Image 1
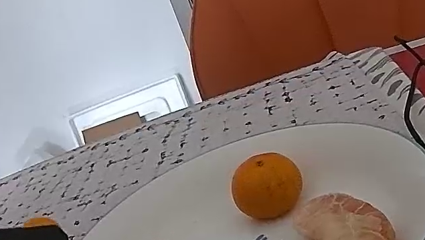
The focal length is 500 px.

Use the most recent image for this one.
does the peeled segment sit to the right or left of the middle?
right
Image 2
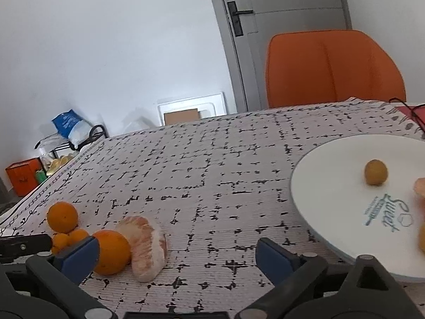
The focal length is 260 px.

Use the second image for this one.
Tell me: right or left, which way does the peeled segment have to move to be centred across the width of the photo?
right
